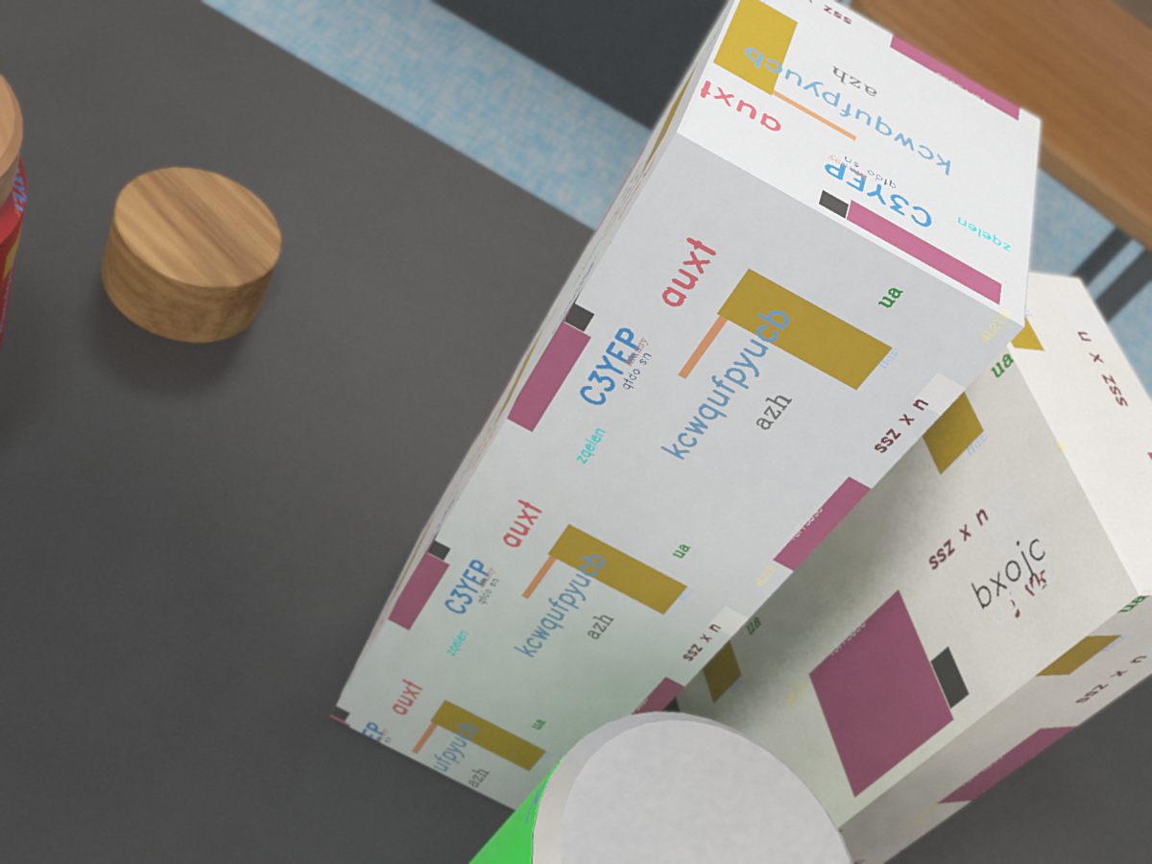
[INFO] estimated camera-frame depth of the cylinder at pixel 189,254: 437 mm
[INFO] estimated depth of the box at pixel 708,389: 275 mm
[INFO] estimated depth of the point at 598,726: 358 mm
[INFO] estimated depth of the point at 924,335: 253 mm
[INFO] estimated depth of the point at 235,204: 459 mm
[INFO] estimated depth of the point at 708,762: 295 mm
